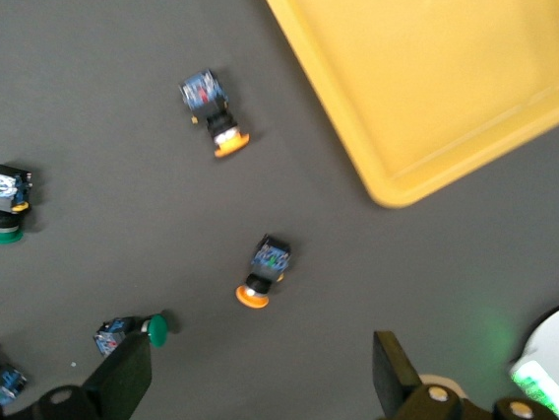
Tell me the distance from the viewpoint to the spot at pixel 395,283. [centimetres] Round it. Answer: around 48 centimetres
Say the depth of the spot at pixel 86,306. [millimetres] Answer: around 473 millimetres
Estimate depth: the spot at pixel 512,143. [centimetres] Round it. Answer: around 39 centimetres
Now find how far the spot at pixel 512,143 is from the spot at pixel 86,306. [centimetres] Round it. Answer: around 52 centimetres
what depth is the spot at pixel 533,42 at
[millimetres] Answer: around 378 millimetres
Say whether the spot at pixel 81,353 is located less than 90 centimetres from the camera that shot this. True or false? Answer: true
